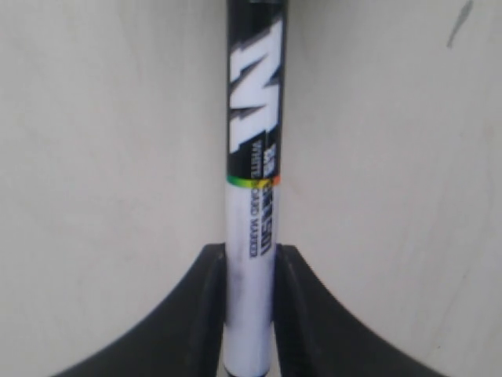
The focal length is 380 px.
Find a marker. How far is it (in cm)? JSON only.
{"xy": [256, 23], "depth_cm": 7.9}
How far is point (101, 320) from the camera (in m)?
0.17
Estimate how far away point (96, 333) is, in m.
0.17
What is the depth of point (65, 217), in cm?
14.7
